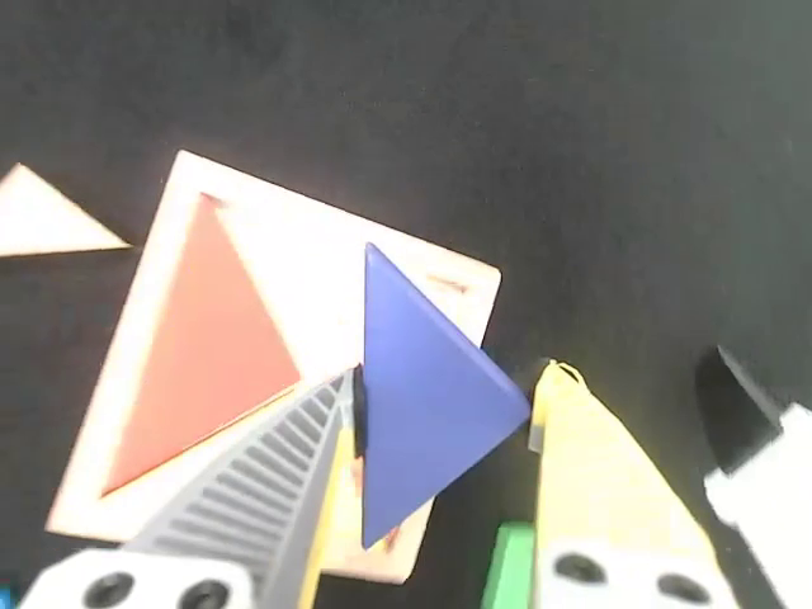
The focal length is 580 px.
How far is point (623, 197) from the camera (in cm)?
25.6
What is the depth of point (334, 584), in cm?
21.4
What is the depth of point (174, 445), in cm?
18.7
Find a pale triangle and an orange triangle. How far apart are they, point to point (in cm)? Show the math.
Pale triangle: at (41, 221), depth: about 17.5 cm
Orange triangle: at (218, 362), depth: about 19.2 cm
Difference across the image: about 6.6 cm
Depth difference = 19.2 - 17.5 = 1.7 cm
Total distance = sqrt(difference across the image^2 + depth difference^2) = sqrt(6.6^2 + 1.7^2) = 6.8 cm
